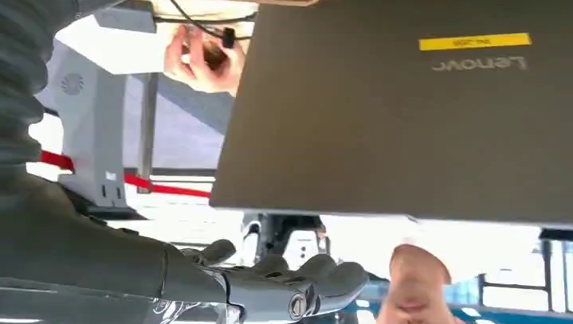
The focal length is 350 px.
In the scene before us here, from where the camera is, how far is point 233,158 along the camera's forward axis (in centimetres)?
25.2

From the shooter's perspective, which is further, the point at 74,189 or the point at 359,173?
the point at 74,189

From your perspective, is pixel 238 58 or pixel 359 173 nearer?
pixel 359 173

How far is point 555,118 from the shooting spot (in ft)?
0.720

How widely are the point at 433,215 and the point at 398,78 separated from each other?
112 mm

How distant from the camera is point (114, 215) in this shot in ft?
4.125

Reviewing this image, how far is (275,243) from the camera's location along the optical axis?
6.796 feet

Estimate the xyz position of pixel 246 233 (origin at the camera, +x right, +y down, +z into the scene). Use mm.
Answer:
(-235, 423, 2007)

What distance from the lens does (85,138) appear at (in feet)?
4.148

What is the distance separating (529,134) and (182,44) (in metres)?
0.383

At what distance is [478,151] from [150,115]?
1893 mm

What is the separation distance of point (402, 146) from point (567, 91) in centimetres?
11.1

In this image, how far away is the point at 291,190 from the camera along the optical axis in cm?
22.8

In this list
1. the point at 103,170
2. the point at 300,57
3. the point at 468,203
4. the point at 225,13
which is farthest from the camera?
the point at 103,170

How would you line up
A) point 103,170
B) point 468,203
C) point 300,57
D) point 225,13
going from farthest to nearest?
1. point 103,170
2. point 225,13
3. point 300,57
4. point 468,203

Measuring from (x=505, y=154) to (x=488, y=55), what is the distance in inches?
3.45

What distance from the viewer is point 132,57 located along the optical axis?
54.0 cm

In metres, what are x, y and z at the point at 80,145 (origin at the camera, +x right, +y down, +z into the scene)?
(-0.777, -0.063, 1.272)

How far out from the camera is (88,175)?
1251mm

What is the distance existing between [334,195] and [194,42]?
29.8 centimetres

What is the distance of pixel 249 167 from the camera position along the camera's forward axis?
0.245 meters

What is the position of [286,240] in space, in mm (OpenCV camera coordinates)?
(-1, 471, 2059)

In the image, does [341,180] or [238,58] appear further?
[238,58]
